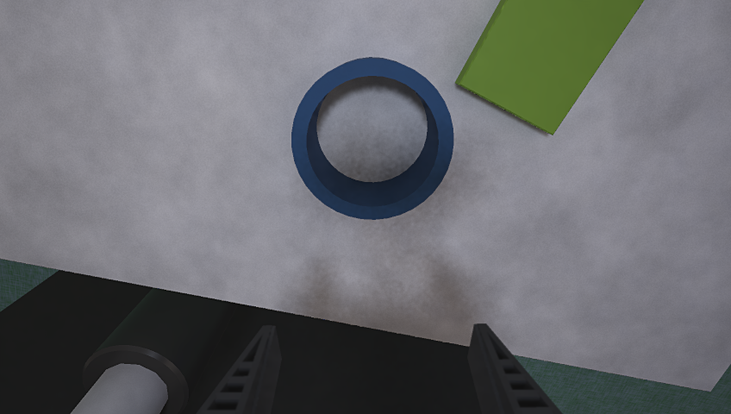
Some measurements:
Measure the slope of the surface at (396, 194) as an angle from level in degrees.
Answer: 90 deg
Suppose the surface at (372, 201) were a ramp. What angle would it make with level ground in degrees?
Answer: 90 deg
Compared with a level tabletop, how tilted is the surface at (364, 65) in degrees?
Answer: 0 deg
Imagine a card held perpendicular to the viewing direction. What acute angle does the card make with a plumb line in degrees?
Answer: 68 deg
